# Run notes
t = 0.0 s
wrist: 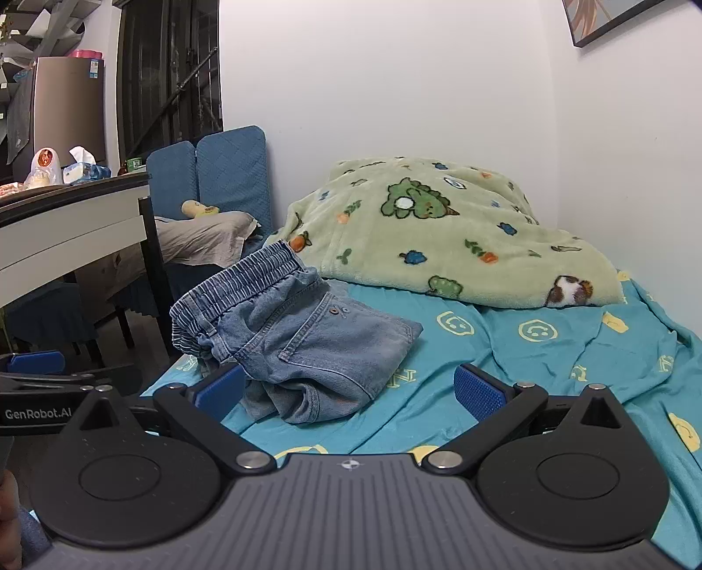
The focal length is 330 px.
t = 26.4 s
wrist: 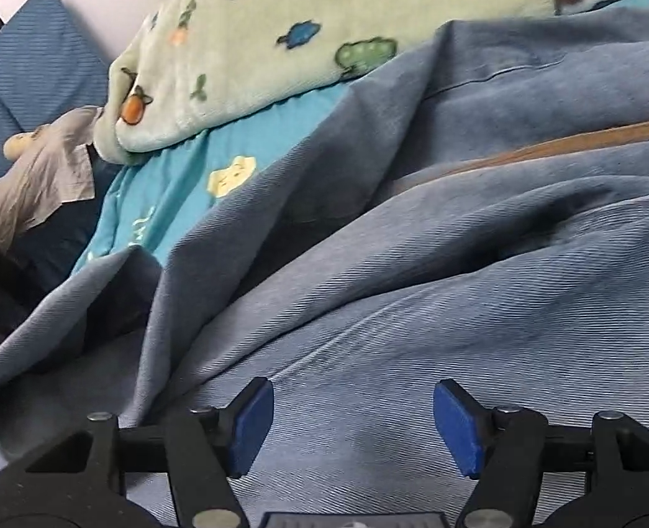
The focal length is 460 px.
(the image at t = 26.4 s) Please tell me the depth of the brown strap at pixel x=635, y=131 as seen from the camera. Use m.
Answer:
In camera coordinates, the brown strap at pixel x=635, y=131 has a depth of 0.168 metres.
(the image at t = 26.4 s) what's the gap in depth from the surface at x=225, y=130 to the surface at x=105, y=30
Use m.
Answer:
The range offset of the surface at x=105, y=30 beyond the surface at x=225, y=130 is 0.473 metres.
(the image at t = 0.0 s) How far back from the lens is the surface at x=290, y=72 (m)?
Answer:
The camera depth at the surface at x=290, y=72 is 1.151 metres.
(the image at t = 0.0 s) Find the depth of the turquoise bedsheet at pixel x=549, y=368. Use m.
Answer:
From the lens, the turquoise bedsheet at pixel x=549, y=368 is about 0.398 metres away.
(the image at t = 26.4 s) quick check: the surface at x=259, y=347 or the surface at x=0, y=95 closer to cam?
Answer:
Checking the surface at x=259, y=347 against the surface at x=0, y=95, the one with less depth is the surface at x=259, y=347.
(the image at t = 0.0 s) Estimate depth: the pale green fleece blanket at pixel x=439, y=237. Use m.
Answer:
From where the picture was taken, the pale green fleece blanket at pixel x=439, y=237 is about 0.705 metres away.
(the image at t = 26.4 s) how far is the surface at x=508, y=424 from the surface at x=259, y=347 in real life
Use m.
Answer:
The surface at x=508, y=424 lies at a distance from the surface at x=259, y=347 of about 0.111 metres.
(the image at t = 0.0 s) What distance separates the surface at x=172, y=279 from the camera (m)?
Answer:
The camera is separated from the surface at x=172, y=279 by 1.036 metres.
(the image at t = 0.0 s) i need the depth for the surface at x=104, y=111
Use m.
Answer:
The surface at x=104, y=111 lies at roughly 1.348 metres from the camera.
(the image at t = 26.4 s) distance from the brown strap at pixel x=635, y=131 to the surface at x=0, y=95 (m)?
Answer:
distance from the brown strap at pixel x=635, y=131 to the surface at x=0, y=95 is roughly 1.466 metres
